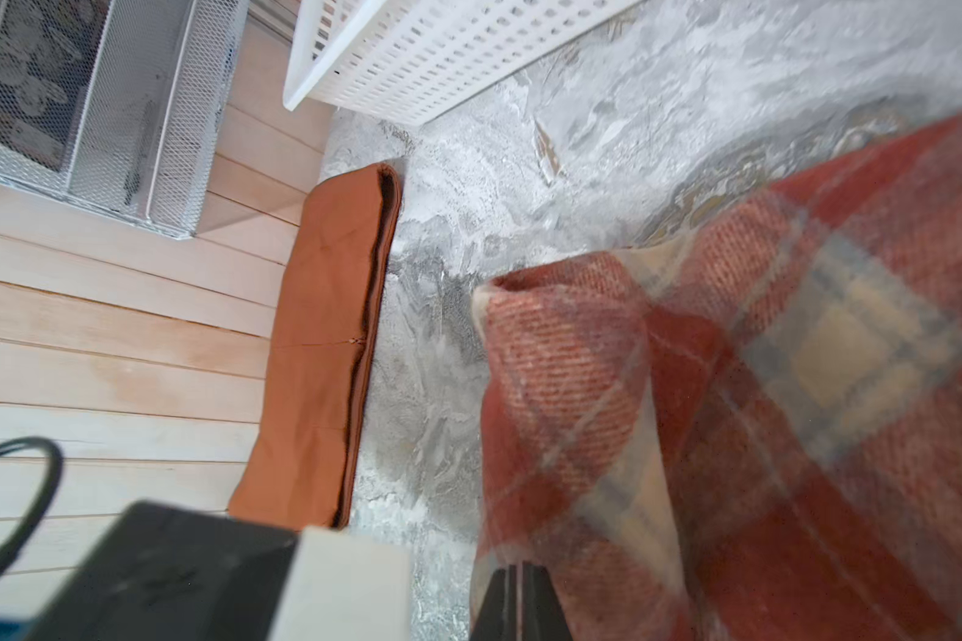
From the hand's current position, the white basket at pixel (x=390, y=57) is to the left.
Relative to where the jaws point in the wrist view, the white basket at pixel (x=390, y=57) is 0.13 m up.
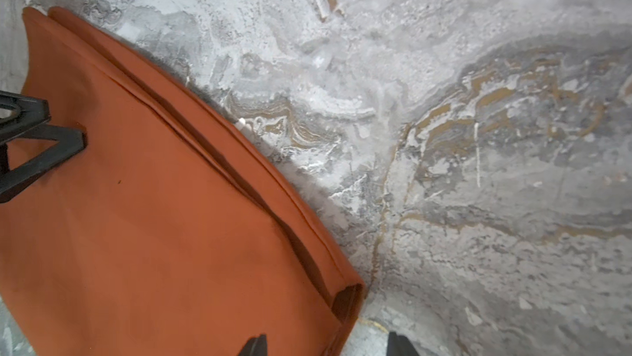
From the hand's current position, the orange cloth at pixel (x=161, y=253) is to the left.
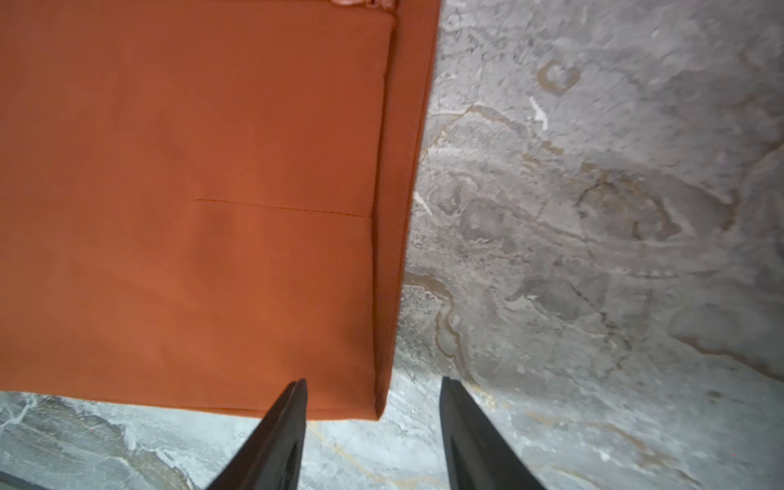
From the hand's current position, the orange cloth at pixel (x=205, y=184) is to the left.
